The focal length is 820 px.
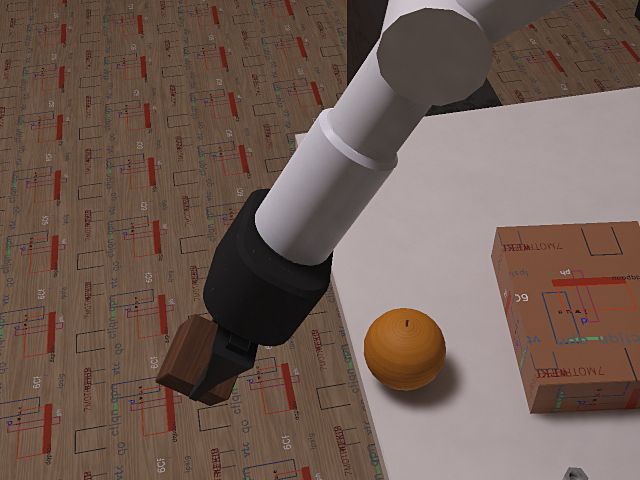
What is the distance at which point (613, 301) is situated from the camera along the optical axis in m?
0.844

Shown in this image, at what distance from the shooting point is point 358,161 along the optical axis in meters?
0.414

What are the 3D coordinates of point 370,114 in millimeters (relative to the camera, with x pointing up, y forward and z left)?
(62, 403, -25)

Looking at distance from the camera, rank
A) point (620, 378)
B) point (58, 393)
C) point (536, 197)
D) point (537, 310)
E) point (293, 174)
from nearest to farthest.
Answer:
point (293, 174), point (620, 378), point (537, 310), point (536, 197), point (58, 393)

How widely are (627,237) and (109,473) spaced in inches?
45.94

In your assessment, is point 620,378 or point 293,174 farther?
point 620,378

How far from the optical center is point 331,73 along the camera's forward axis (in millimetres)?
2585

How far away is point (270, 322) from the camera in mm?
458

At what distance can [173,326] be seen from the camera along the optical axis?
1.906 meters

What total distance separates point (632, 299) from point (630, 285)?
0.019m

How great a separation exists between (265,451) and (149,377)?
322 millimetres

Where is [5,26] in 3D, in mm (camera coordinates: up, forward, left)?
(730, 2813, 1076)

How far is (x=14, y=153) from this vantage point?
234.7 cm

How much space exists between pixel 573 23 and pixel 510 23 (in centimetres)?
259.5

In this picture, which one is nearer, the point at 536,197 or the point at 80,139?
the point at 536,197

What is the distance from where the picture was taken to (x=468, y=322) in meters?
0.893

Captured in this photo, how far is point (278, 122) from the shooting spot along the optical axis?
2.421m
